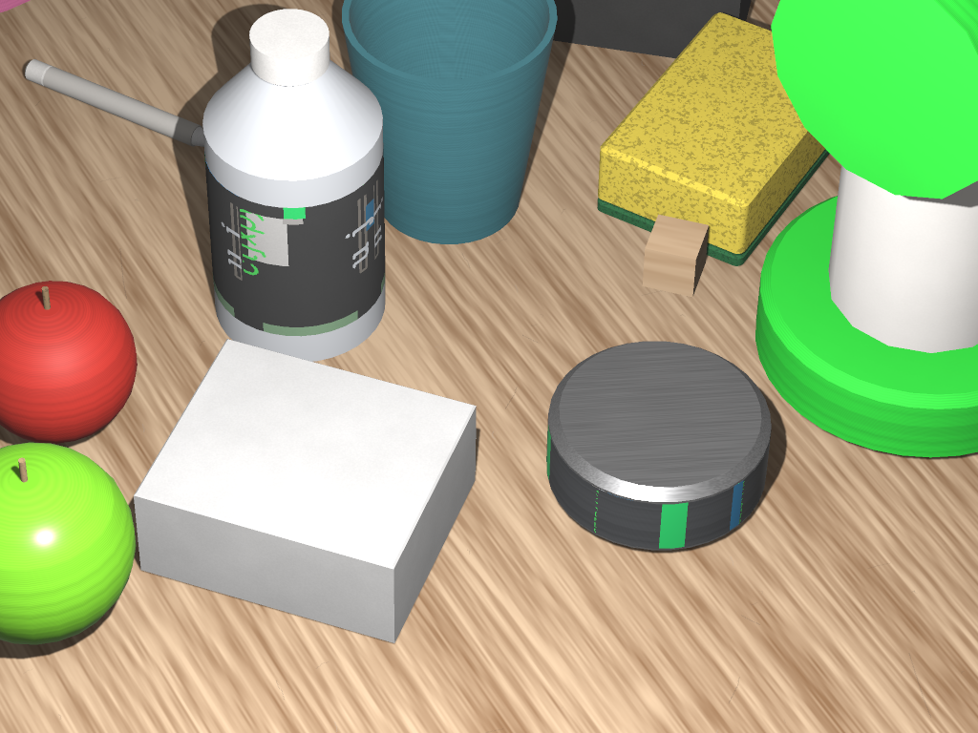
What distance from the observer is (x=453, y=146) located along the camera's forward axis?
4.136 ft

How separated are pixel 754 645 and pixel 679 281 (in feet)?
0.614

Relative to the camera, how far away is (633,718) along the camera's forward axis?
1.136 m

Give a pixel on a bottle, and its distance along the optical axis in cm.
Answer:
(296, 196), 119.6 cm

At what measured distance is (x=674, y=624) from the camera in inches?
45.96

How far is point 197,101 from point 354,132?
0.191 metres

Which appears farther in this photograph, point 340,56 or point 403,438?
point 340,56

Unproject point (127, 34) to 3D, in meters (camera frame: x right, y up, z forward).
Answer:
(-0.161, 0.148, 1.403)

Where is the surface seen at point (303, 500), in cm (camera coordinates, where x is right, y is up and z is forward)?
(-6.8, -4.9, 115.0)

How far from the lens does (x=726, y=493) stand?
117.6 centimetres

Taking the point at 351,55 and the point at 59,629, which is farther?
the point at 351,55

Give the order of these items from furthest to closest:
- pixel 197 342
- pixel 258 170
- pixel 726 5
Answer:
pixel 726 5 > pixel 197 342 > pixel 258 170

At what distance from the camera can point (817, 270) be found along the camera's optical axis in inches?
49.27

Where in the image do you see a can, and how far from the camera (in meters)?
(657, 445), 1.183 meters

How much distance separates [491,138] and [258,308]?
117mm

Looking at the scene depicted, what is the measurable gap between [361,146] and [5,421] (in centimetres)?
17.2

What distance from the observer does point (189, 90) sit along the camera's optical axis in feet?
4.518

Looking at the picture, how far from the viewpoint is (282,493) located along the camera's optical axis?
3.781 feet

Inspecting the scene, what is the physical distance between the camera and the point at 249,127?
46.93 inches
